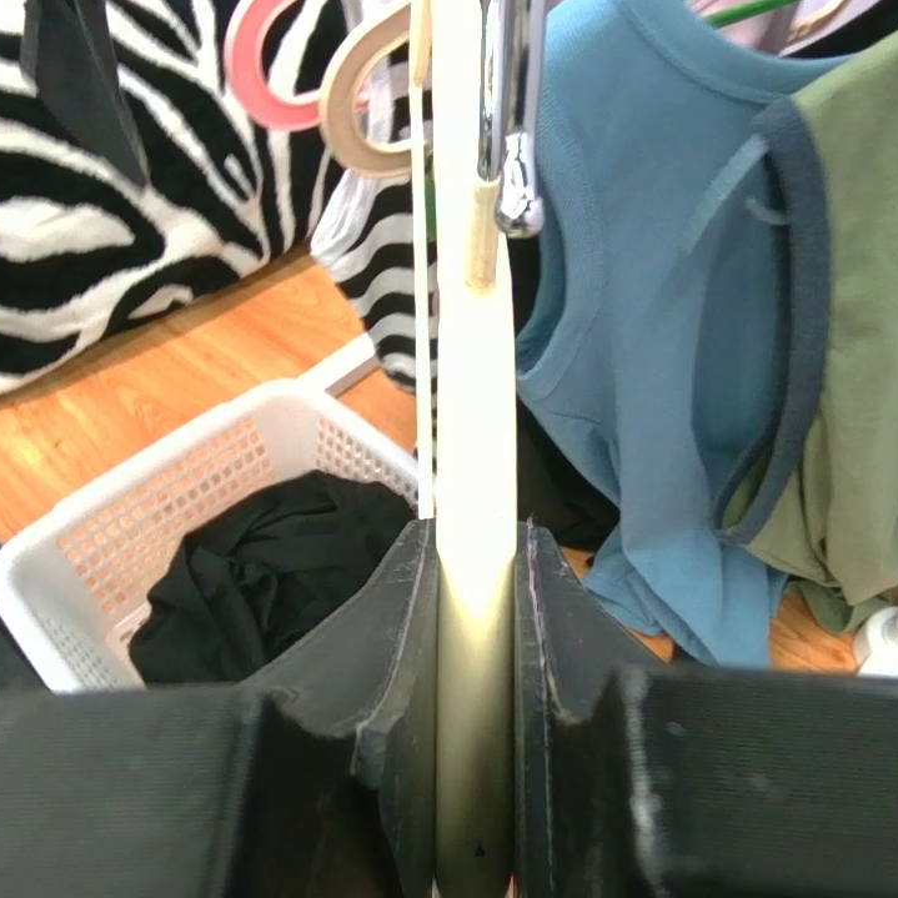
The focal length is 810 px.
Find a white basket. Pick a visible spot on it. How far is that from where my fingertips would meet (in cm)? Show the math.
Where the fingertips would meet: at (469, 538), depth ≈ 14.9 cm
White basket: at (75, 571), depth ≈ 56.5 cm
Forward = object depth - fingertip depth = 56.5 - 14.9 = 41.6 cm
Right of the fingertips ≈ -27.9 cm
Down from the fingertips ≈ 7.2 cm
Total distance = √(forward² + right² + down²) = √(41.6² + (-27.9)² + 7.2²) = 50.6 cm
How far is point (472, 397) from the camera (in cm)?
12.5
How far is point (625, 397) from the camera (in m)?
0.457
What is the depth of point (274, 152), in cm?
80.6
